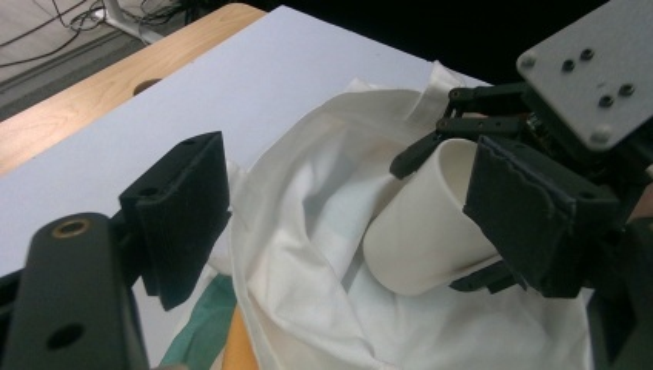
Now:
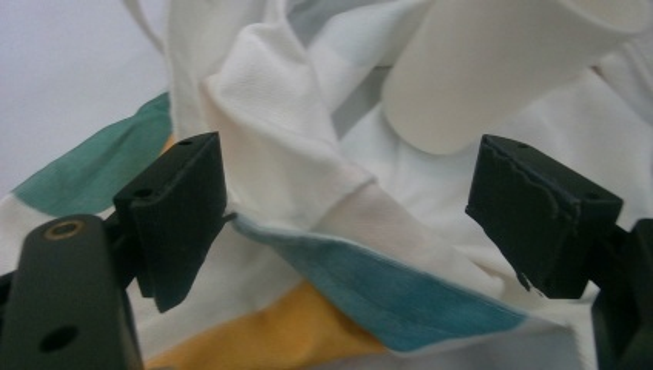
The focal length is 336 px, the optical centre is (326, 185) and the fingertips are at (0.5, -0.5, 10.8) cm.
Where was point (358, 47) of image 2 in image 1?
[352, 226]
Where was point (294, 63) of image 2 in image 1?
[317, 267]
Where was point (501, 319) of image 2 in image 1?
out of view
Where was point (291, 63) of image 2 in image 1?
[315, 267]
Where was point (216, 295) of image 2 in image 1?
out of view
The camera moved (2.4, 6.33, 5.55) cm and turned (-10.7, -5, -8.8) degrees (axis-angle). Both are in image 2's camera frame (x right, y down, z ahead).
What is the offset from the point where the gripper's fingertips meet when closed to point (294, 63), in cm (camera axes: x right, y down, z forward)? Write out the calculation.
Same point in image 1: (317, 267)
Lens distortion: small
With the camera's turn undone = (317, 267) rotated by (10.7, 5, 8.8) degrees = (339, 203)
Shift in y = 203 − 63 = 140 px
Pixels from centre = 203 − 185 = 18 px
Depth = (focal length × move down − pixels from centre × move ahead) ÷ shift = (336 × 6.33 − 18 × 5.55) ÷ 140 = (2126.88 − 99.9) ÷ 140 = 2026.98 ÷ 140 = 14.5 cm
Right of the camera = (x − centre x) × depth ÷ focal length = (294 − 326) × 14.5 ÷ 336 = -1.4 cm
Down from the camera = (y − centre y) × depth ÷ focal length = (63 − 185) × 14.5 ÷ 336 = -5.3 cm
Offset = (right, down, depth) − fingertips = (-1.4, -5.3, 14.5) − (0.5, -0.5, 10.8) = (-1.9, -4.8, 3.7) cm
Would the fingertips close on that exact spot? no
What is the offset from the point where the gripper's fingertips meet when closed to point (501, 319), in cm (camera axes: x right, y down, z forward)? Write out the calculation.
Same point in image 1: out of view, so can't triangulate
Depth by eye ≈ 10.6 cm
Right of the camera = (x − centre x) × depth ÷ focal length = (501 − 326) × 10.6 ÷ 336 = 5.5 cm
Down from the camera = (y − centre y) × depth ÷ focal length = (319 − 185) × 10.6 ÷ 336 = 4.2 cm
Offset = (right, down, depth) − fingertips = (5.5, 4.2, 10.6) − (0.5, -0.5, 10.8) = (5.0, 4.7, -0.2) cm
Would the fingertips close on that exact spot? no
